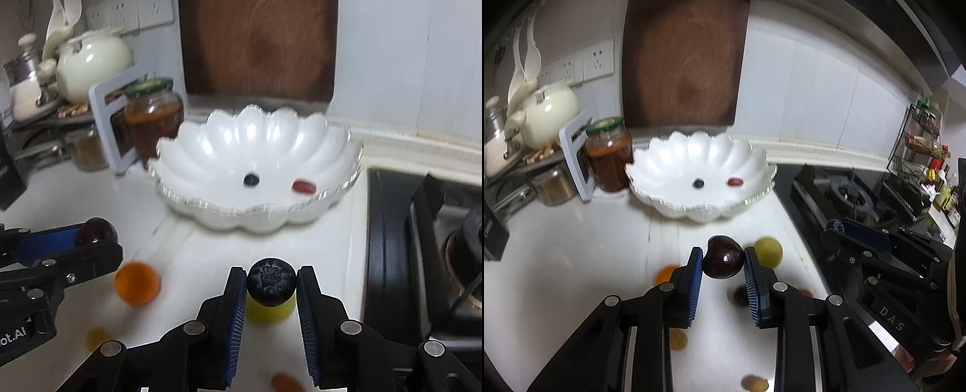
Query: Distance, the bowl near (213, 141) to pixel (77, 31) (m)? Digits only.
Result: 0.488
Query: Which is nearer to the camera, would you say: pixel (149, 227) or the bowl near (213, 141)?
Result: pixel (149, 227)
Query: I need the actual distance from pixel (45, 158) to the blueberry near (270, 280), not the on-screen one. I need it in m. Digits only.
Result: 0.726
